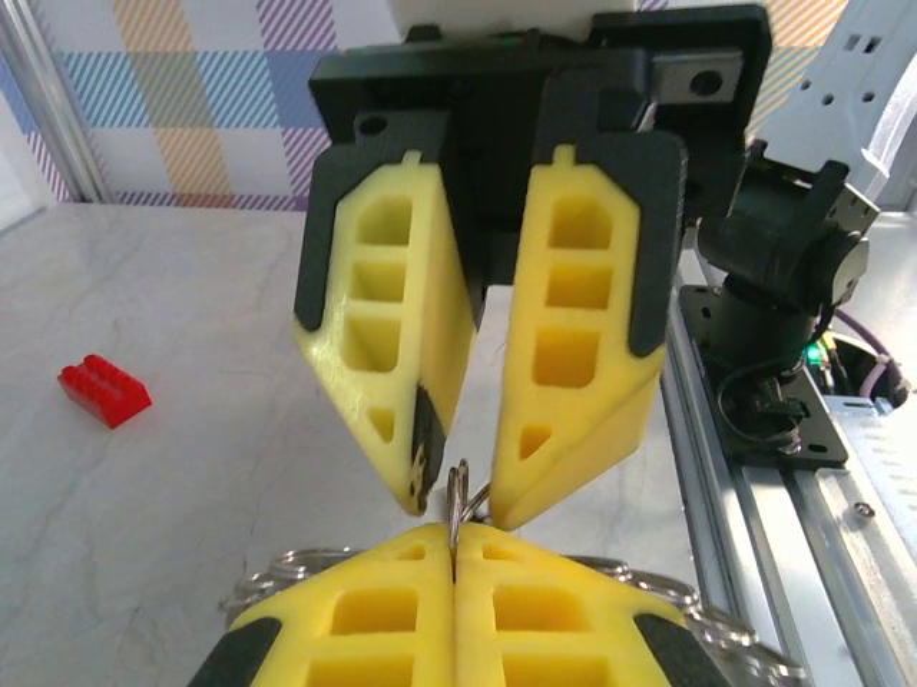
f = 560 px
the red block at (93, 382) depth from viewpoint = 39.1 centimeters
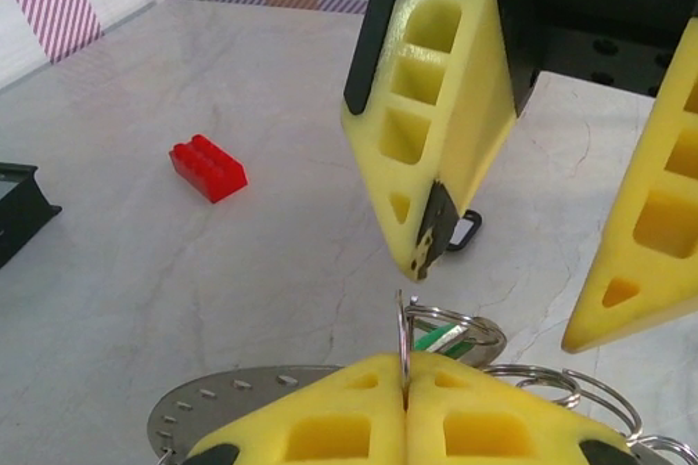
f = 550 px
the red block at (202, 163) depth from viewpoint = 41.6 centimeters
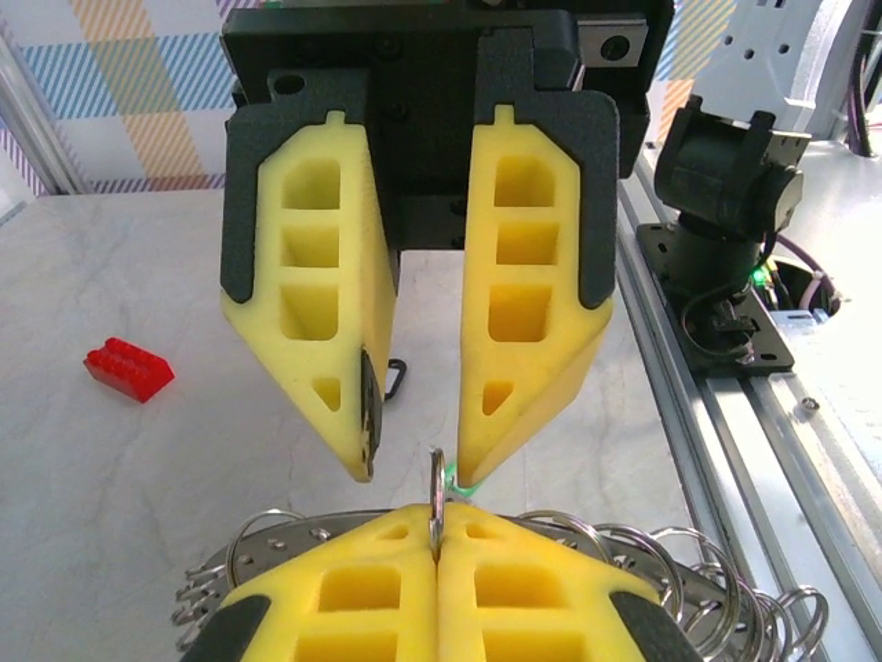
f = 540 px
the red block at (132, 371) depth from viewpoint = 40.3 centimeters
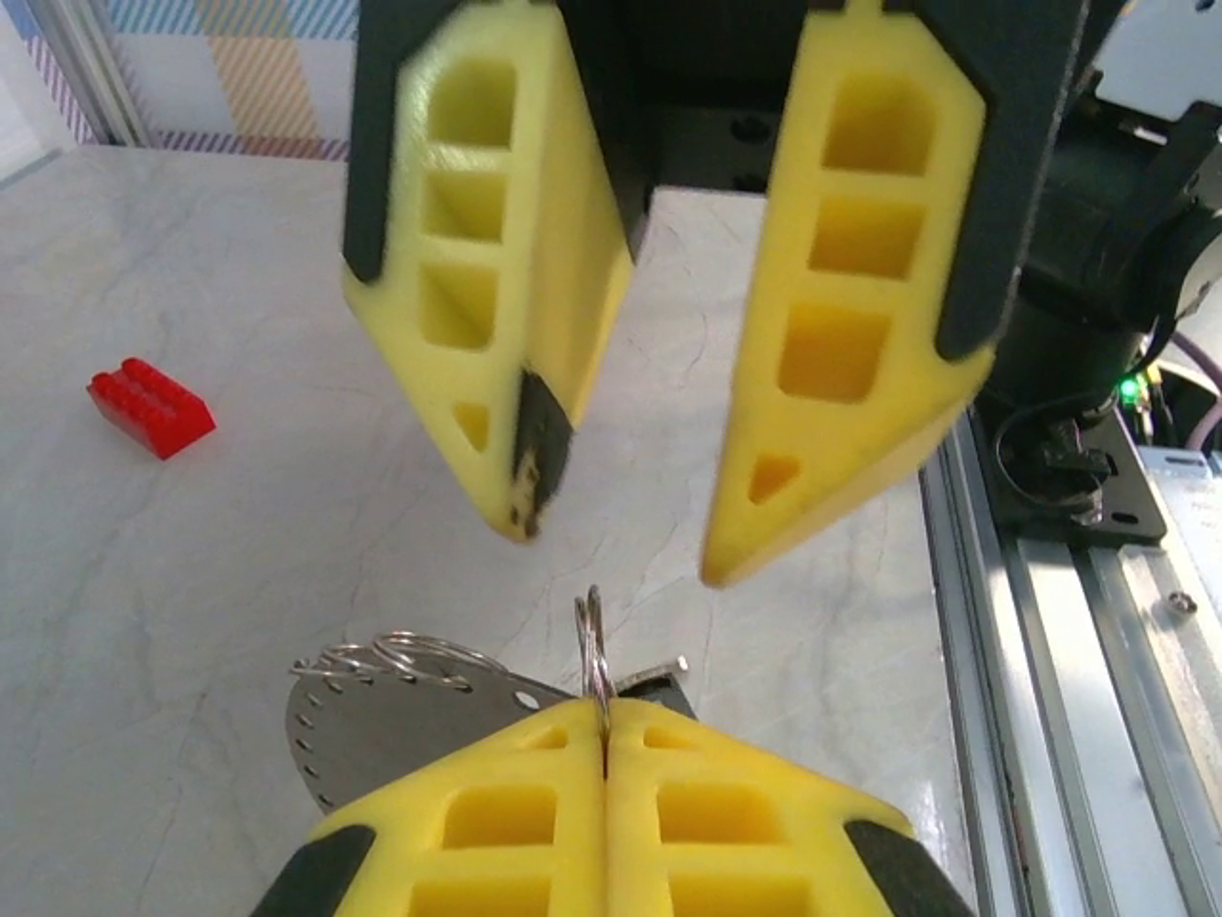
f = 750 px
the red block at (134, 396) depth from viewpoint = 38.3 centimeters
